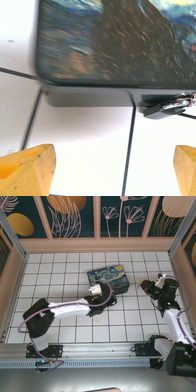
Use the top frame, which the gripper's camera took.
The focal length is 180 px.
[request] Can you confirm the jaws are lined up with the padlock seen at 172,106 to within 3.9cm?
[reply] No.
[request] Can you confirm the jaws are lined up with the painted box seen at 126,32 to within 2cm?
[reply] No.
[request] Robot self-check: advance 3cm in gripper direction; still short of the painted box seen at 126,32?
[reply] Yes.
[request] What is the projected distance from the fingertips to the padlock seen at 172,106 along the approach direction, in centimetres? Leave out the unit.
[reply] 7
